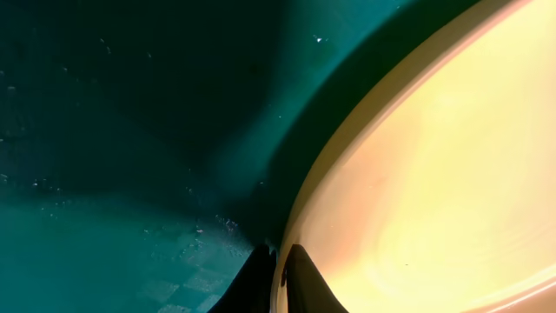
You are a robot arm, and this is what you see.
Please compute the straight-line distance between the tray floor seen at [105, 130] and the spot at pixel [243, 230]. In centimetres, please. About 4.8 cm
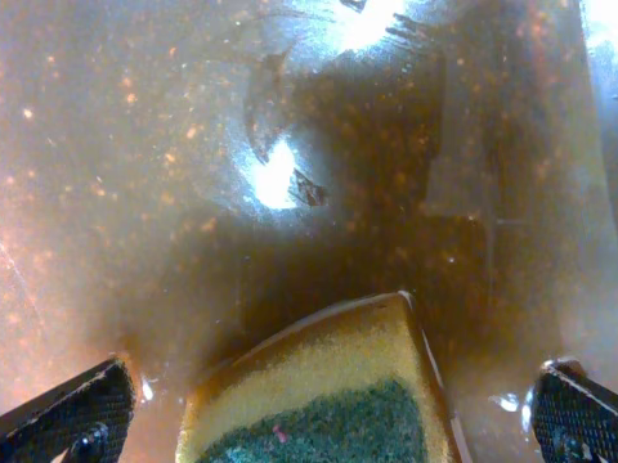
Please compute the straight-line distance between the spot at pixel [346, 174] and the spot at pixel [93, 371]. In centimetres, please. About 6.5 cm
